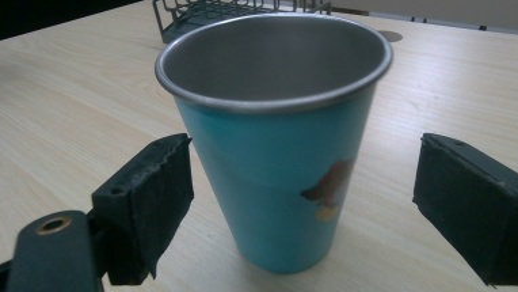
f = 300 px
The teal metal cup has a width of 7.0 cm.
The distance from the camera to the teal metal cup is 8.8 cm.
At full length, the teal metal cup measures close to 10.0 cm.
